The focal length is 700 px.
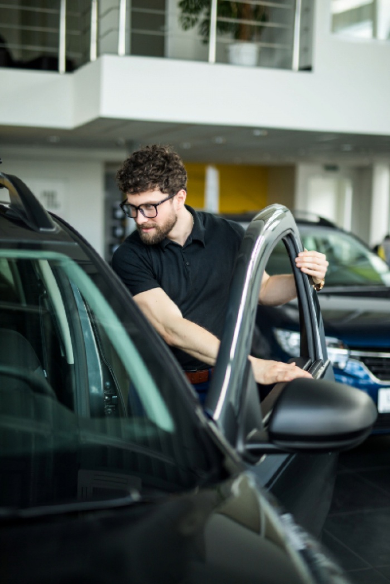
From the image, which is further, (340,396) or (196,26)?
(196,26)

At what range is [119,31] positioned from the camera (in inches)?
334

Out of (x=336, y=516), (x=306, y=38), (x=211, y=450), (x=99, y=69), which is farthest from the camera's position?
(x=306, y=38)

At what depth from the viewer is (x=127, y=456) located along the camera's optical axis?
4.56ft

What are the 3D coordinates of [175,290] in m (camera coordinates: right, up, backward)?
(-0.07, 0.01, -2.43)

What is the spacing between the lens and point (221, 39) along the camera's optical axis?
34.3 feet

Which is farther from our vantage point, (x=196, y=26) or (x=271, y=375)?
(x=196, y=26)

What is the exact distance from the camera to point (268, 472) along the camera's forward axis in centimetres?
148

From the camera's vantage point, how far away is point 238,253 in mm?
1590

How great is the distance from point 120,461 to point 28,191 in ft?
1.97

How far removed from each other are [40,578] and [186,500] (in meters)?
0.28

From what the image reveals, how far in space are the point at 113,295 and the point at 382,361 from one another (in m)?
2.79

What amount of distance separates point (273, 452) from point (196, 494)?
0.21 meters

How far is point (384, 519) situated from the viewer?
10.9 ft

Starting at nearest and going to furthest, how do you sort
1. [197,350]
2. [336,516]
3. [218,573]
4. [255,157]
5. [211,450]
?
[218,573]
[211,450]
[197,350]
[336,516]
[255,157]

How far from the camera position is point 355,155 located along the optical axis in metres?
15.1

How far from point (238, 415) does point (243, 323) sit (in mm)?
187

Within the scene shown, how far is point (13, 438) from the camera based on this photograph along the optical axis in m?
1.42

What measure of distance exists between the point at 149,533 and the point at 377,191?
1728cm

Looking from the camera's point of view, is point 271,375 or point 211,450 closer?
point 211,450

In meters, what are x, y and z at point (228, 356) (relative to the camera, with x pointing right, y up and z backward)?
(0.07, -0.13, -1.40)

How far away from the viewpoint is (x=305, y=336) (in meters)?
2.13

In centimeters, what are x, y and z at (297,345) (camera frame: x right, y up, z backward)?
(60, -32, -410)
